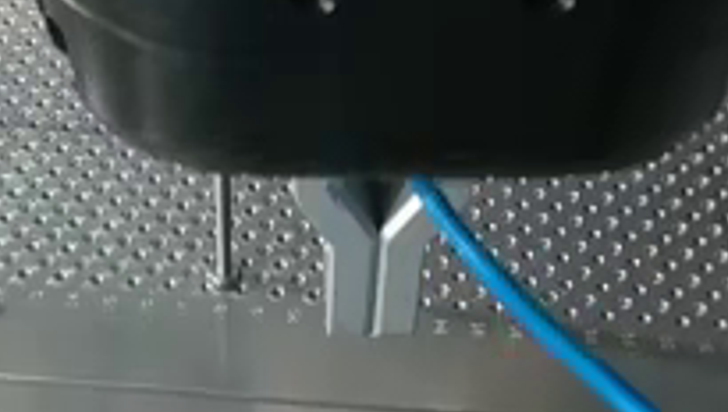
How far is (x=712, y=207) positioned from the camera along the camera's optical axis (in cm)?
66.5

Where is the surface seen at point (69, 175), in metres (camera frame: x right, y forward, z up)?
(-0.177, 0.638, 0.018)

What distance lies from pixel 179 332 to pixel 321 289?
0.269 ft

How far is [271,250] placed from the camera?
612mm

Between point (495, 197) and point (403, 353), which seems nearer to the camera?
point (403, 353)

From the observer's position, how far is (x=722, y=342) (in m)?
0.593

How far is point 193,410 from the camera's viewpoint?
0.533 metres

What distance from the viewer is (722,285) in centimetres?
62.1

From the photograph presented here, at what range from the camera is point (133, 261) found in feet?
1.960

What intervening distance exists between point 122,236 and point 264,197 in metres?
0.088

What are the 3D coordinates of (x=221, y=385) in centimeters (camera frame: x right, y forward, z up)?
(-7.2, 54.5, -9.2)

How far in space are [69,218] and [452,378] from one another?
23.8 centimetres

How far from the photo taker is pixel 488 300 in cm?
59.7

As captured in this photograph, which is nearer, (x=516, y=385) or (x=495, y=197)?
(x=516, y=385)

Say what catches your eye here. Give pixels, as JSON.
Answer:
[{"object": "blue cable", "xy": [623, 406]}]

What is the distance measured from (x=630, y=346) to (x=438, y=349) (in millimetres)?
103

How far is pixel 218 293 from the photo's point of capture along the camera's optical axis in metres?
0.586
